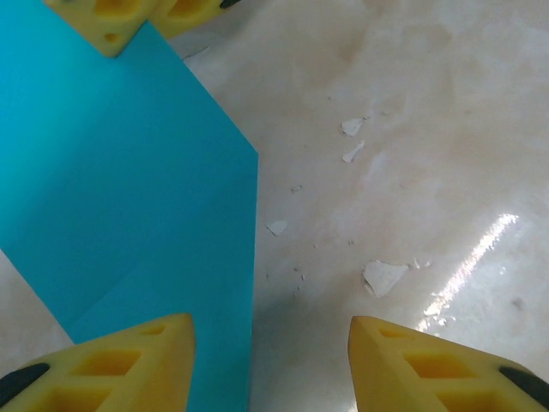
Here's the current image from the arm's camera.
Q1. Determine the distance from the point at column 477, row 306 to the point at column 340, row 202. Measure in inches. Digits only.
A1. 2.3

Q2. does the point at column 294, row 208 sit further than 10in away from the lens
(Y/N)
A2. N.

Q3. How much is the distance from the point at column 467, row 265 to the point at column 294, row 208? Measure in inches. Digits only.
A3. 2.5

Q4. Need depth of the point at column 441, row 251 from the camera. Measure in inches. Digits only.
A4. 4.7

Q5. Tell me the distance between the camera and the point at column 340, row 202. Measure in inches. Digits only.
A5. 5.0

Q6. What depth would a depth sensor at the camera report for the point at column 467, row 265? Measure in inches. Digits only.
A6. 4.7

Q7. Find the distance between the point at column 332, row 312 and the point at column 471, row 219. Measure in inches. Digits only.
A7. 2.4

